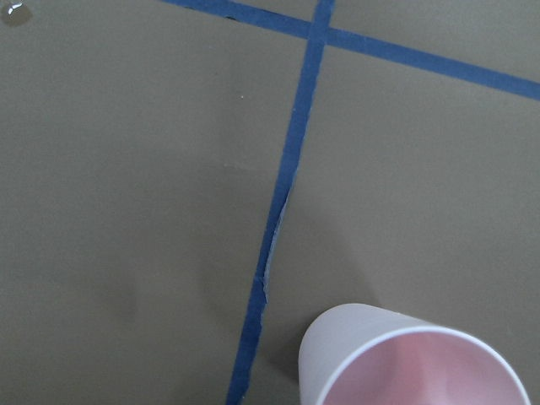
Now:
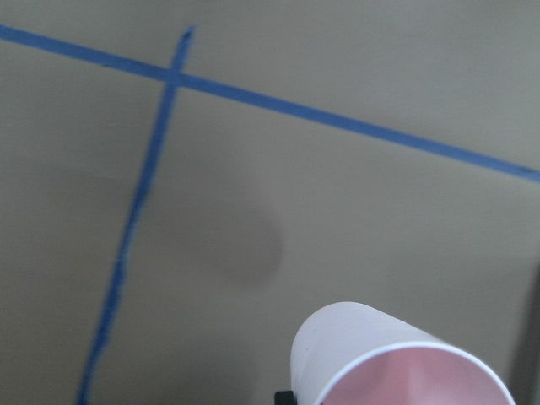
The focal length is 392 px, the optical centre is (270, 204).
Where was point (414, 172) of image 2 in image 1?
out of view
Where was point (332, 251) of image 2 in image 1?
out of view
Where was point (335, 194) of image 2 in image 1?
out of view
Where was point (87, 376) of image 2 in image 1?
out of view
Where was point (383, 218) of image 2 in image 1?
out of view
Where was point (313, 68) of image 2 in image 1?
out of view
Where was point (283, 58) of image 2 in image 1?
out of view
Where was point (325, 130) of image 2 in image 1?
out of view
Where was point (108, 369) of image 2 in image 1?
out of view
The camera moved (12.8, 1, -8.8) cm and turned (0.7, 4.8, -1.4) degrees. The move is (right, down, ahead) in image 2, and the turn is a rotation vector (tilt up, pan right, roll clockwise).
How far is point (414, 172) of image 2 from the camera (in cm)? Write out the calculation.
Match in image 1: out of view, so can't triangulate
Estimated depth ≈ 33.5 cm
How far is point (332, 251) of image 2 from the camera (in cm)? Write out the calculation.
Match in image 1: out of view, so can't triangulate
Estimated depth ≈ 32.3 cm
